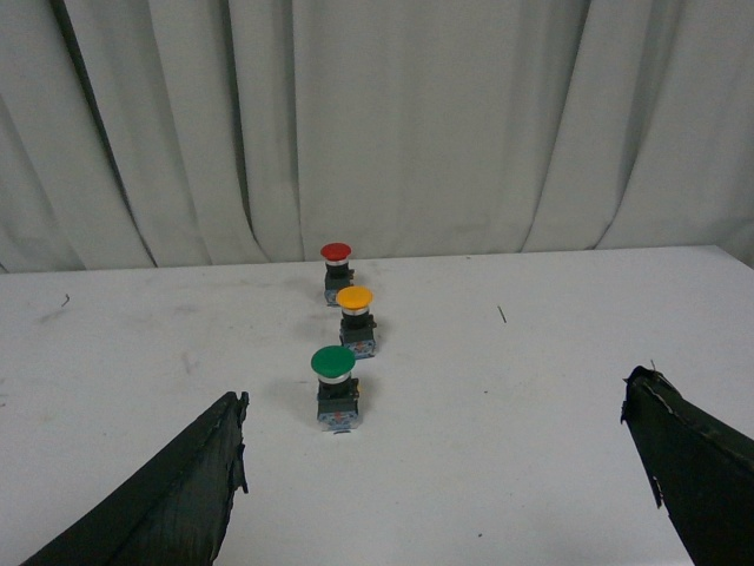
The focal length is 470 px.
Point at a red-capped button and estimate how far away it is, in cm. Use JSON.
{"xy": [336, 252], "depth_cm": 58.4}
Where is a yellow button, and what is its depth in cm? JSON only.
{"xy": [355, 297], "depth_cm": 48.7}
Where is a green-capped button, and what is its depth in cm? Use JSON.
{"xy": [333, 362], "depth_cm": 40.1}
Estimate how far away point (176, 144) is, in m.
0.601
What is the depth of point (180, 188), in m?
0.636
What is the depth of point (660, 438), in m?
0.089
